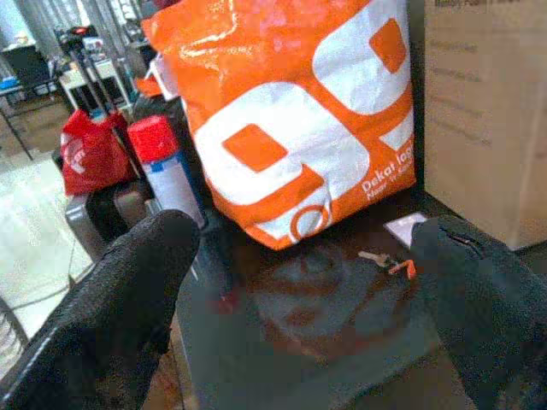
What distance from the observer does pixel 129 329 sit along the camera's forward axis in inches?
2.61

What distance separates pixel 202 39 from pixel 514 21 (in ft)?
1.060

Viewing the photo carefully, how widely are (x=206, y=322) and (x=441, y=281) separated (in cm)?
40.7

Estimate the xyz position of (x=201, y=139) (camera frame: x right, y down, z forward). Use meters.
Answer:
(-0.104, -0.094, 0.479)

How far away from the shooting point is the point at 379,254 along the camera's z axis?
0.449 meters

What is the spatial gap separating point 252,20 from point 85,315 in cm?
40.2

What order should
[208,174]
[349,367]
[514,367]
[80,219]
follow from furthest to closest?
[80,219] > [208,174] > [349,367] > [514,367]

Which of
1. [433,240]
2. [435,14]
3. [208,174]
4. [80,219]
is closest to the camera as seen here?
[433,240]

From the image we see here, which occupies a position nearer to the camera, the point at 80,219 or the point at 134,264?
the point at 134,264

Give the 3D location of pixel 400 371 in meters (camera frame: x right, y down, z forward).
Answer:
(0.124, 0.163, 0.342)

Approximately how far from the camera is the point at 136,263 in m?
0.071

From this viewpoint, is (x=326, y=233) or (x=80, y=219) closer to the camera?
(x=326, y=233)

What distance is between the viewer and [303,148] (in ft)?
1.487

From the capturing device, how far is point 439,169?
1.668 feet

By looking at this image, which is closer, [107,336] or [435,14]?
[107,336]

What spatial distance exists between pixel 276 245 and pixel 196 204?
0.550 feet

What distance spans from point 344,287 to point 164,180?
32.5 cm

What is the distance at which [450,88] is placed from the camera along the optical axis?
16.84 inches

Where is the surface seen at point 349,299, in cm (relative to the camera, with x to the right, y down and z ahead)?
(8.7, 10.9, 40.6)

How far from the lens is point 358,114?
45.4 centimetres

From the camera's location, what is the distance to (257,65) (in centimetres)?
40.6

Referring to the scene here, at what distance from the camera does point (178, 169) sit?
55.0 cm

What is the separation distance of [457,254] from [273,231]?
436mm
